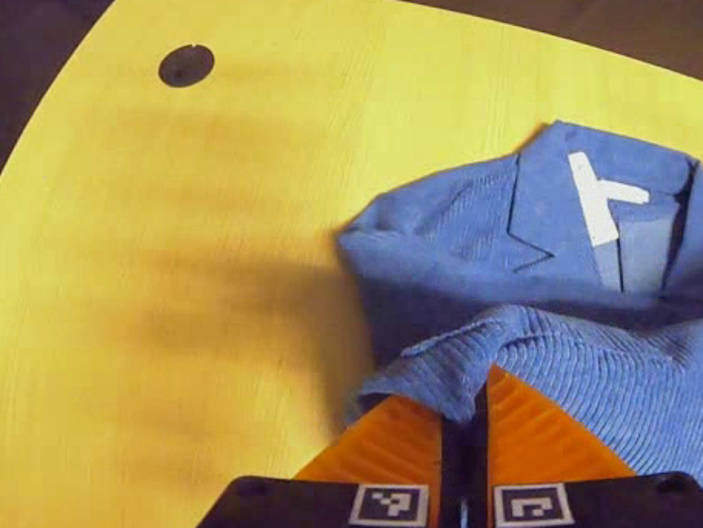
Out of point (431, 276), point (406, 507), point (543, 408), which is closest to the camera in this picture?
point (406, 507)

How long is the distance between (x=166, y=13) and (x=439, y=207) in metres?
0.39

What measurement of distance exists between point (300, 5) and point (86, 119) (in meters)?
0.26

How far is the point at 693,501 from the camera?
63 millimetres

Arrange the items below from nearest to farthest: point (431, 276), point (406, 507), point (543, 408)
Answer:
point (406, 507) → point (543, 408) → point (431, 276)

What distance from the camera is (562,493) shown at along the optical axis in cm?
7.5

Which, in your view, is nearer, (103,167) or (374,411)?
(374,411)

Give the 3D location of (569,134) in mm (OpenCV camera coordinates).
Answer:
(203, -136, 412)

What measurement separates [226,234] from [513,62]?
1.120 feet

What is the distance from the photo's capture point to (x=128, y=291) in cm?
40.1

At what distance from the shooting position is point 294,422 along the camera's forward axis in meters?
0.38

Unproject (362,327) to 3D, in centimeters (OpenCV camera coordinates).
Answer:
(0.7, 5.7, 39.0)

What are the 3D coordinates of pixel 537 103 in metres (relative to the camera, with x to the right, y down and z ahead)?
(0.180, -0.178, 0.434)

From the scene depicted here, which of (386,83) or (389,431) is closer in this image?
(389,431)

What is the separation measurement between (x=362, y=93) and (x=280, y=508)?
1.401ft

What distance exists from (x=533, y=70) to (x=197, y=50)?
0.35 metres

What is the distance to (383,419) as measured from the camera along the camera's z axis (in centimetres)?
12.2

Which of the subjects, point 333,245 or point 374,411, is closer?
point 374,411

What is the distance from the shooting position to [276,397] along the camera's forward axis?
38.0 centimetres

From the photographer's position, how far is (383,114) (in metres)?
0.43

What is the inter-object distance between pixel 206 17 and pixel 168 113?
0.13 meters

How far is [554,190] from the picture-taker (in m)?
0.40

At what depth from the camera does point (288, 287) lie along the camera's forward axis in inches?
15.75
